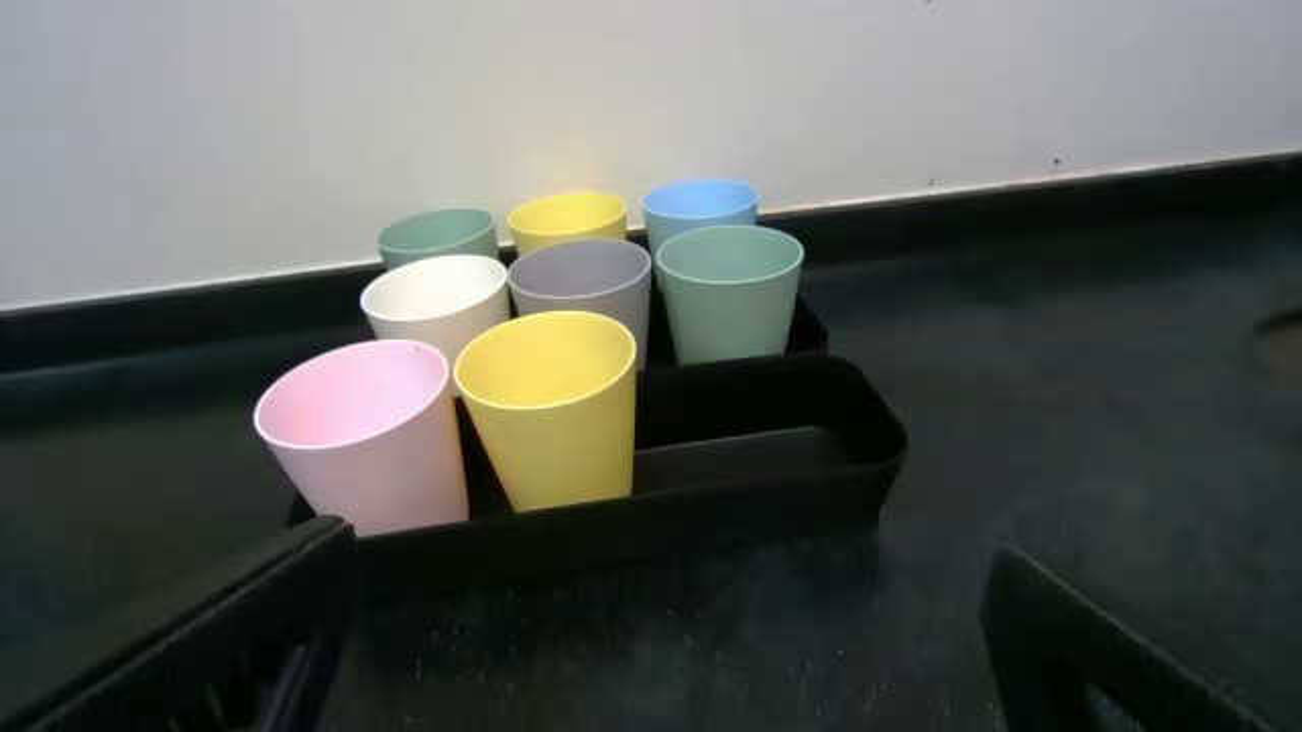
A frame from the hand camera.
> If a sideways scanning beam hits the yellow cup at pixel (550, 364) after the pink cup at pixel (354, 417), is it travelling toward the left or right?
right
> If the photo were rotated 180 degrees, would the pink cup at pixel (354, 417) be to the left or right of the yellow cup at pixel (550, 364)?
right
